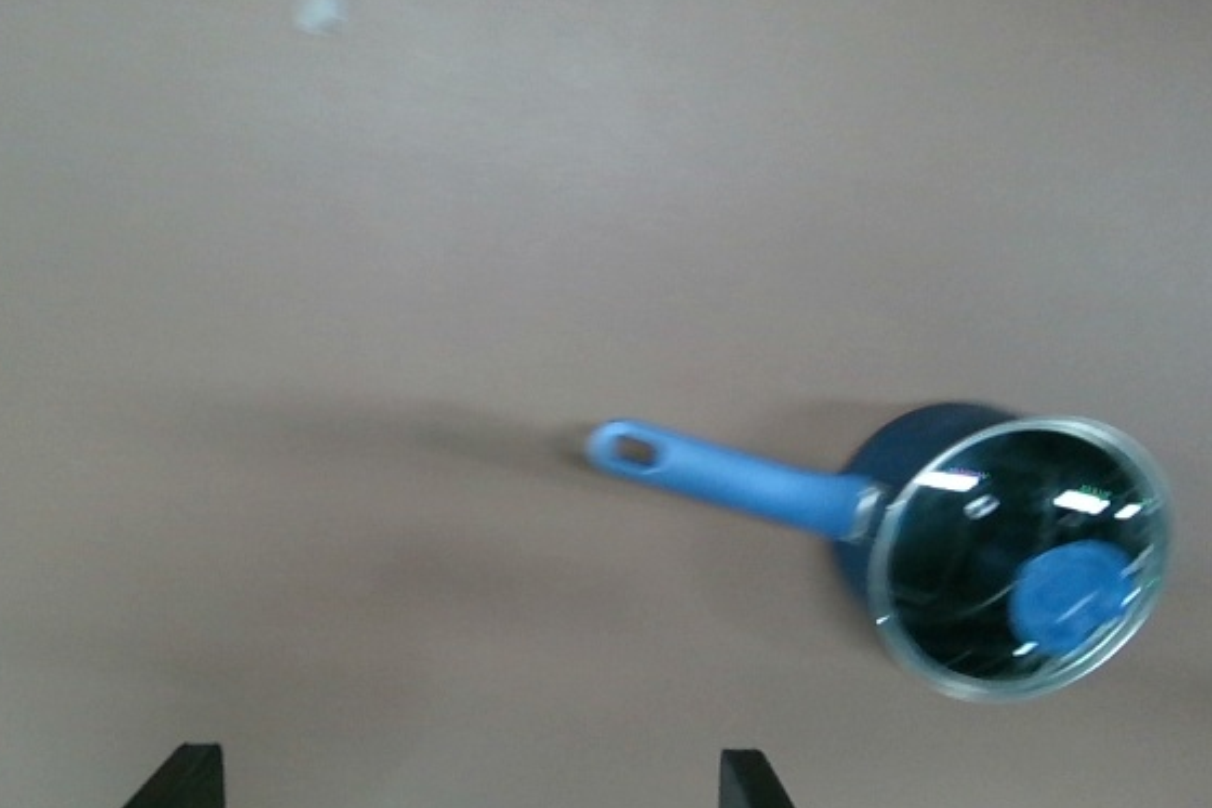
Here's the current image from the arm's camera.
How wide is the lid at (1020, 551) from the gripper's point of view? 17.4 cm
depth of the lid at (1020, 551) 46.9 cm
